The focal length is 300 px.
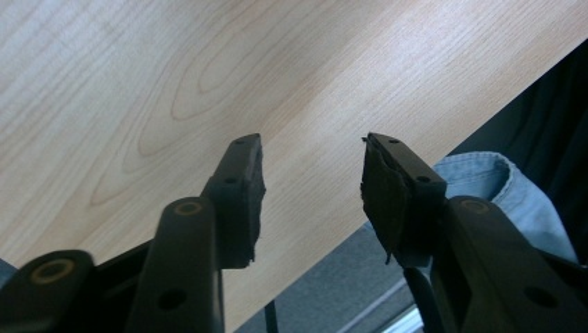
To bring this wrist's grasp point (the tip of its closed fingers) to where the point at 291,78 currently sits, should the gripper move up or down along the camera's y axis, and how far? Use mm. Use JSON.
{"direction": "up", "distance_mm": 44}

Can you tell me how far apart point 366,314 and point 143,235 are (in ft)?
2.957

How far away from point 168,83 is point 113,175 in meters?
0.065

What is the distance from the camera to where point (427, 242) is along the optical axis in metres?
0.081

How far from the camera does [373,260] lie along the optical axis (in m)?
0.865

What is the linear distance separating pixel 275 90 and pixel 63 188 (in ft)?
0.459

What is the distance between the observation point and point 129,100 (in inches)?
6.52

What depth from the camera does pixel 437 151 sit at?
0.184 meters

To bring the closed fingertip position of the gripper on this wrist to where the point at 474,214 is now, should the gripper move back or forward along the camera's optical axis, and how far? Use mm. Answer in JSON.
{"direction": "back", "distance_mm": 36}

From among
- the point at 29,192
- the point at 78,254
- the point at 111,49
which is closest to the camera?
the point at 78,254

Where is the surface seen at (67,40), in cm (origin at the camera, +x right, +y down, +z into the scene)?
(-11.8, -6.5, 15.5)

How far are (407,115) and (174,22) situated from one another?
0.138 m

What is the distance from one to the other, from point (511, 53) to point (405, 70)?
61 millimetres

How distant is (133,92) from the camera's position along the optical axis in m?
0.165

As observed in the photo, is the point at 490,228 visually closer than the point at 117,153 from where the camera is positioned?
Yes

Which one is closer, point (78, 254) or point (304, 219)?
point (78, 254)

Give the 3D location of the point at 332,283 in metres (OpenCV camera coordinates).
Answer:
(0.109, 0.338, 0.869)

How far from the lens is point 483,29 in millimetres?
164

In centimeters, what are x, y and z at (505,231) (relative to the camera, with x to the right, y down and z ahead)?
(4.6, 1.4, 6.6)

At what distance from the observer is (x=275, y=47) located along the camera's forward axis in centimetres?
16.1

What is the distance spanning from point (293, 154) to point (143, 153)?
8.7 centimetres

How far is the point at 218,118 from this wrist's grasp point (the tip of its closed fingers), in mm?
83

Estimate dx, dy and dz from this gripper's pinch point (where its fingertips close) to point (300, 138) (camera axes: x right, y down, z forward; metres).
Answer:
(-0.001, -0.012, 0.069)

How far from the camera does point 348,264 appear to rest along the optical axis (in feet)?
2.801

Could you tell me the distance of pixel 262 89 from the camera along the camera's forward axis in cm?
16.8

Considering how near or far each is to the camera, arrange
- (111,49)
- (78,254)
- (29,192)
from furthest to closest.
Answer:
(29,192), (111,49), (78,254)

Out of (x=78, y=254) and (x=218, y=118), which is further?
(x=218, y=118)
